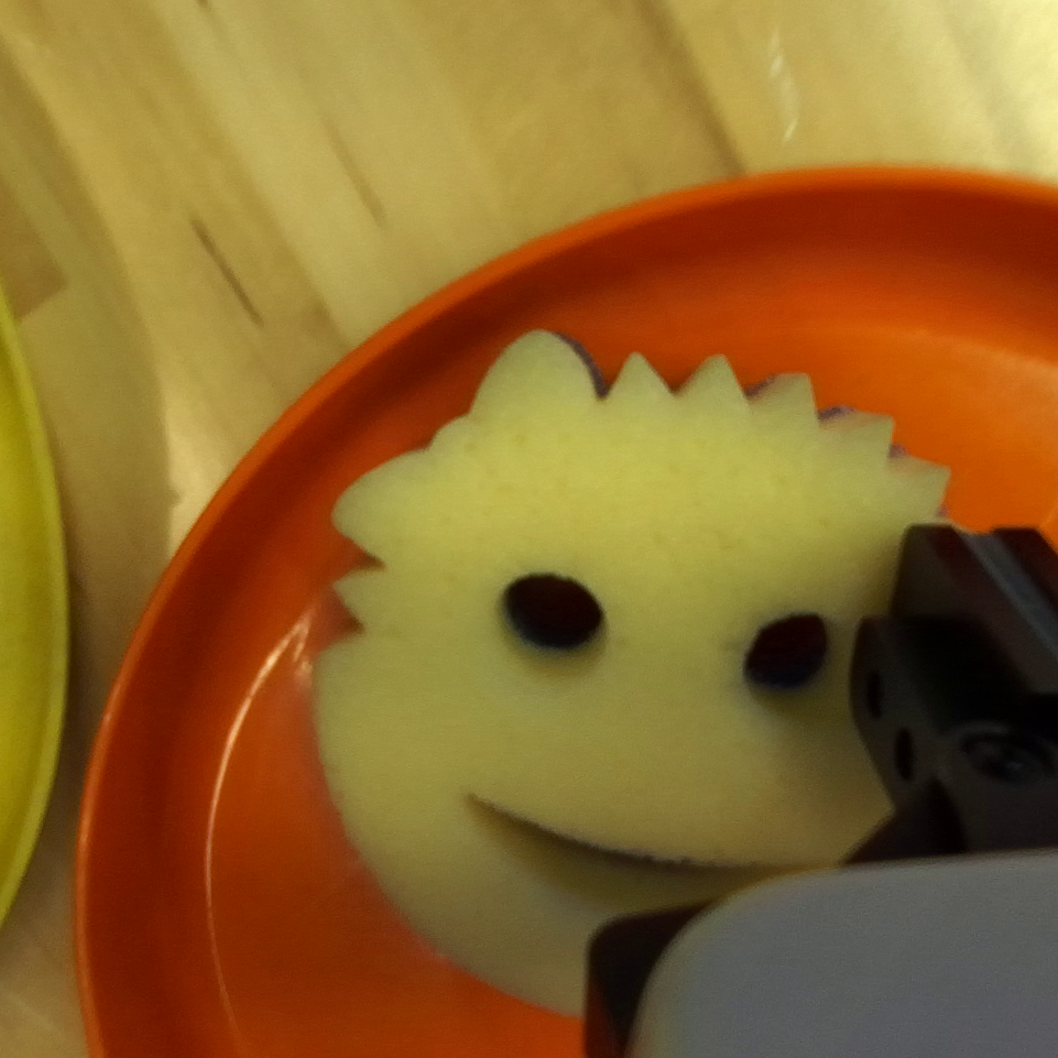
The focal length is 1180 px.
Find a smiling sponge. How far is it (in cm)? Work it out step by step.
Pixel: (591, 744)
Opposite edges: (548, 1006), (661, 378)
Apparent size = sqrt((661 - 548)^2 + (1006 - 378)^2) = 638 px
Actual size: about 10.0 cm
Depth = focal length * actual size / apparent size = 1180 * 10.0 / 638 = 18.5 cm
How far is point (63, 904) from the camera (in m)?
0.230
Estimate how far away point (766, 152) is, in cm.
19.0
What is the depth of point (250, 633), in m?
0.208
